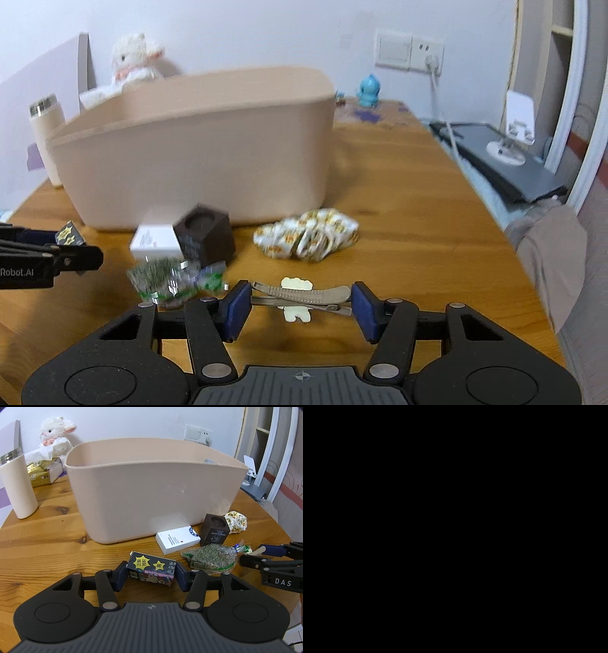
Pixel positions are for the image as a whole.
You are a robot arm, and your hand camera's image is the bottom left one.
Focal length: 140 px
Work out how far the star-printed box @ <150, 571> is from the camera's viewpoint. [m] Maybe 0.132 m.
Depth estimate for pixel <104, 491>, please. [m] The camera is 0.127 m from pixel <104, 491>.
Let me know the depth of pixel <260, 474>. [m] 0.591 m, roughly.
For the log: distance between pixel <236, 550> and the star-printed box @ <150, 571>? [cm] Straight line: 12.1 cm.
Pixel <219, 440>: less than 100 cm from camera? yes
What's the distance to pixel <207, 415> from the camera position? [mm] 493 mm.
